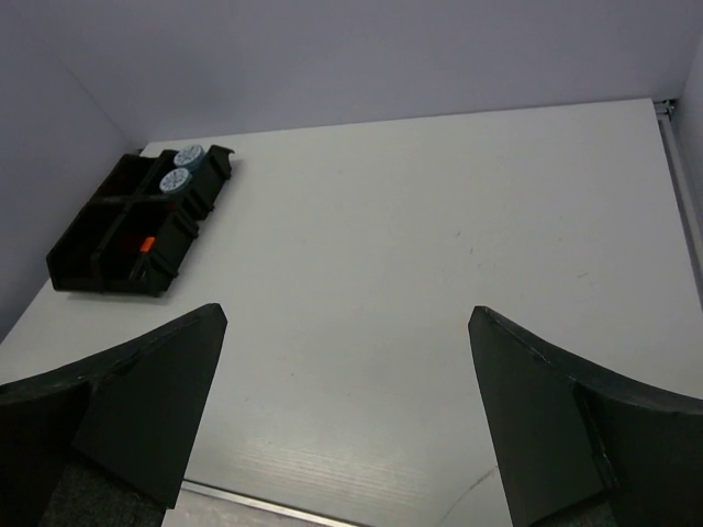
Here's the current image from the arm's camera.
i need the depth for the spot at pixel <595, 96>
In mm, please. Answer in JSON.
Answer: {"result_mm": 738}
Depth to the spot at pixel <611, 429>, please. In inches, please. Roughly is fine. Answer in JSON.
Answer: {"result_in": 3}
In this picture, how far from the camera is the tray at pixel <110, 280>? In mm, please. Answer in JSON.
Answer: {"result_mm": 739}
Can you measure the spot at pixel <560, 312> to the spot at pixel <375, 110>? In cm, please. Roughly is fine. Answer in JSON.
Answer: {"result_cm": 54}
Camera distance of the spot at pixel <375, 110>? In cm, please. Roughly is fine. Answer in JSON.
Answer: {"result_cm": 86}
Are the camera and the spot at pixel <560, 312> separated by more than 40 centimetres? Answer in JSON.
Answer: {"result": true}
